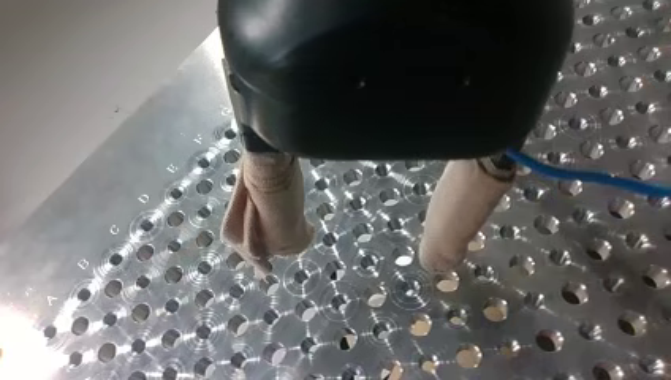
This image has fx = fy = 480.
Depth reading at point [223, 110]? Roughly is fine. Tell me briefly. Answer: The camera's distance to point [223, 110] comes out to 25 cm.
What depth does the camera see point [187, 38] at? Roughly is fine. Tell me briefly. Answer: The z-distance from the camera to point [187, 38] is 29 cm.
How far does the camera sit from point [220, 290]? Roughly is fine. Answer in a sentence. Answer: From where the picture was taken, point [220, 290] is about 20 cm away.
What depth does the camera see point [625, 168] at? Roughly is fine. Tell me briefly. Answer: Looking through the camera, point [625, 168] is about 19 cm away.
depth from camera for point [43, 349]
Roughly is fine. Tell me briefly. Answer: Point [43, 349] sits 21 cm from the camera.
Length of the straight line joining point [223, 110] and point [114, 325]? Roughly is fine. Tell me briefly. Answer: distance from point [223, 110] to point [114, 325] is roughly 12 cm
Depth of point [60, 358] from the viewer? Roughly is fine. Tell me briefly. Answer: The camera is separated from point [60, 358] by 20 cm.
